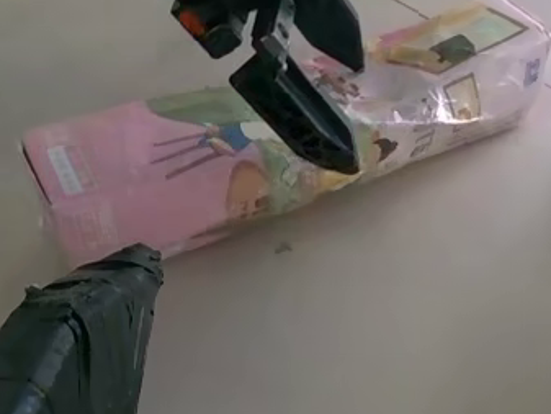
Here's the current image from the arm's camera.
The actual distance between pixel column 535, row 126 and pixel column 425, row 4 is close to 11 cm.
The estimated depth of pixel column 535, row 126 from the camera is 34 cm.
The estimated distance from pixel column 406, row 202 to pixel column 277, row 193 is 7 cm.
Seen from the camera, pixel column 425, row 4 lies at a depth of 41 cm.
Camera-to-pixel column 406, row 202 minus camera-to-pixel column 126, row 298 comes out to 23 cm.
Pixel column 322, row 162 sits 26 cm from the camera.
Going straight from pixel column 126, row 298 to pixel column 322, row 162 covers 18 cm.
